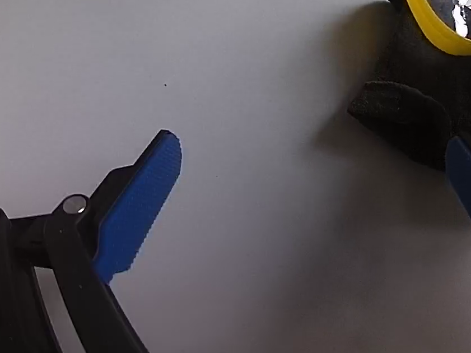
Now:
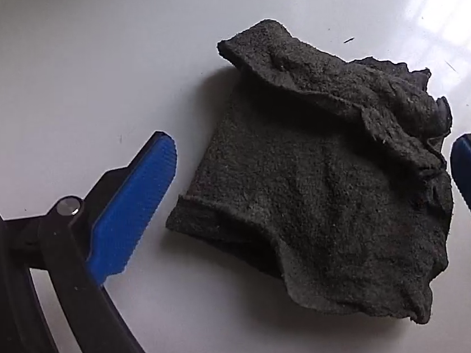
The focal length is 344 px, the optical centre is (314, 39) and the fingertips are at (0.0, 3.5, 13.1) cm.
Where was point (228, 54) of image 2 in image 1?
out of view
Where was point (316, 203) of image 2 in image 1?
[464, 100]
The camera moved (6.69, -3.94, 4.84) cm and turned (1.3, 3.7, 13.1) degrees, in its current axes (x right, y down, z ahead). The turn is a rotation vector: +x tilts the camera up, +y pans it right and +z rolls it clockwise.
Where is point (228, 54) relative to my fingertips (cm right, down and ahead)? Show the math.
In image 1: out of view, so can't triangulate
Depth ≈ 13.8 cm
Right of the camera = (x - centre x) × depth / focal length = (228 - 314) × 13.8 / 344 = -3.4 cm
Down from the camera = (y - centre y) × depth / focal length = (54 - 39) × 13.8 / 344 = 0.6 cm
Offset = (right, down, depth) - fingertips = (-3.4, 0.6, 13.8) - (0.0, 3.5, 13.1) = (-3.4, -2.9, 0.7) cm
Between the fingers? no
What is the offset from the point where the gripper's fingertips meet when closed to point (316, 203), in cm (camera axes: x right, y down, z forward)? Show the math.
In image 1: (464, 100)
Lens distortion: too large to triangulate
Depth ≈ 10.7 cm
Right of the camera ≈ 0.1 cm
Down from the camera ≈ 5.6 cm
Offset = (right, down, depth) - fingertips = (0.1, 5.6, 10.7) - (0.0, 3.5, 13.1) = (0.1, 2.1, -2.4) cm
Between the fingers? maybe
